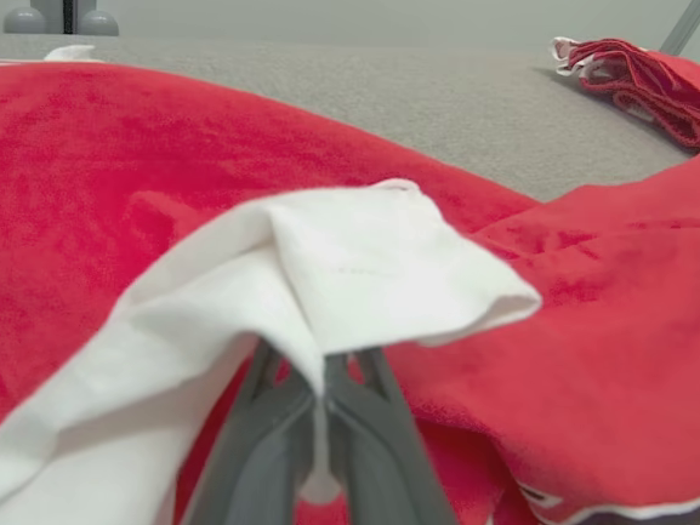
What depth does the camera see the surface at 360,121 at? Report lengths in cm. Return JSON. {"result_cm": 30.3}
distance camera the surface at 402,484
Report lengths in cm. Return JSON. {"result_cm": 6.6}
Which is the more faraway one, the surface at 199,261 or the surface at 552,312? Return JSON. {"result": "surface at 552,312"}
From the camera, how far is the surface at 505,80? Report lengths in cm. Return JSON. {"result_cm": 42.5}
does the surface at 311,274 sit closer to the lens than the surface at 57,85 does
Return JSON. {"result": true}
